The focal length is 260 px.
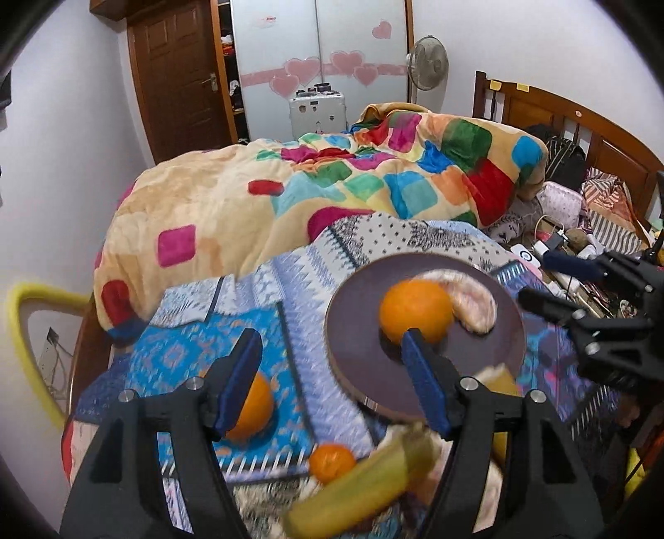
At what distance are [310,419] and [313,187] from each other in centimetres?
42.5

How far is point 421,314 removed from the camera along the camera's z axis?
192mm

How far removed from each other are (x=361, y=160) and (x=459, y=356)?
23.80 inches

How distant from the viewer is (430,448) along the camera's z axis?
0.363 feet

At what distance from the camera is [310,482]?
138mm

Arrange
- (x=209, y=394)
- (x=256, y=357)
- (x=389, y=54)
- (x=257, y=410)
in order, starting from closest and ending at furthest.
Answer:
(x=209, y=394) → (x=256, y=357) → (x=257, y=410) → (x=389, y=54)

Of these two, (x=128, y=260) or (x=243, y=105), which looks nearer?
(x=128, y=260)

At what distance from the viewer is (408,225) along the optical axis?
0.380 metres

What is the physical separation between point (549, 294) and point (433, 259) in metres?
0.167

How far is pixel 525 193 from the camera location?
57.9 centimetres

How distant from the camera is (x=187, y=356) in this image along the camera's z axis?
225 millimetres

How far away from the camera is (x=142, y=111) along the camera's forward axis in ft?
5.115

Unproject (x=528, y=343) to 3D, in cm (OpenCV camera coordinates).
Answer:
(20.1, 7.9, 19.8)

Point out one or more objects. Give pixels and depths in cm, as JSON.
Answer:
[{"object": "patterned blue bedspread", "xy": [187, 353], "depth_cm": 22.7}]

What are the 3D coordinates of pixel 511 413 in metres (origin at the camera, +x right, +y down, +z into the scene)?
(0.053, 0.044, 0.053)

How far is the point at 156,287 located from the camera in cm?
41.6

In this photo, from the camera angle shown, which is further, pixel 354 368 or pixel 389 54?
pixel 389 54

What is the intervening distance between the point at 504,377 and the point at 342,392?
0.128 m
